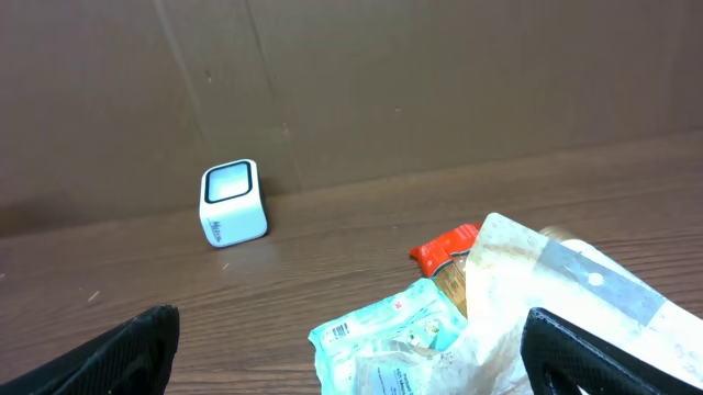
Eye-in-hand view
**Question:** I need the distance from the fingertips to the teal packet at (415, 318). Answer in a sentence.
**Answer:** From the fingertips, the distance to the teal packet at (415, 318) comes to 218 mm.

